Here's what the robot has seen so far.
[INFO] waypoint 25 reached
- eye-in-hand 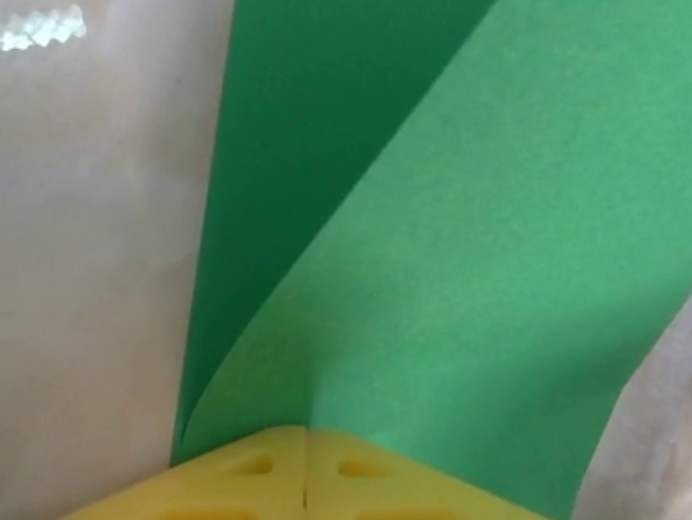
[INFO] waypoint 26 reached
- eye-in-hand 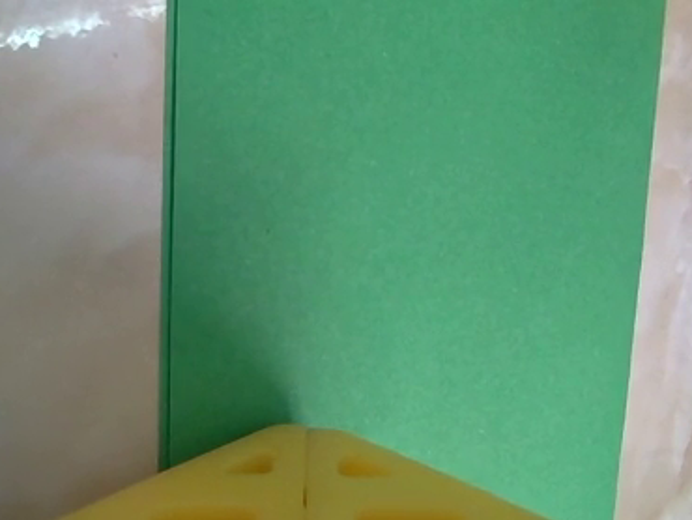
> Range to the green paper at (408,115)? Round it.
10 centimetres.
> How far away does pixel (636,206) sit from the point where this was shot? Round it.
14 centimetres.
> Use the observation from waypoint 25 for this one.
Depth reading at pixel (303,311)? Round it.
9 centimetres.
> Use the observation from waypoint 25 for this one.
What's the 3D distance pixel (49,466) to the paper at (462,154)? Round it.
6 centimetres.
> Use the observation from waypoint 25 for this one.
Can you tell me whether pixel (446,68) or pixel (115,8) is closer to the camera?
Pixel (115,8).
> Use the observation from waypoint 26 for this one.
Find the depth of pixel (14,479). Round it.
7 centimetres.
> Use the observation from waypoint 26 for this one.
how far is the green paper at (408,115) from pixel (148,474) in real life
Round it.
5 centimetres.
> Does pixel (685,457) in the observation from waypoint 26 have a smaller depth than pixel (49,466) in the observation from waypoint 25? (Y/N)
N.
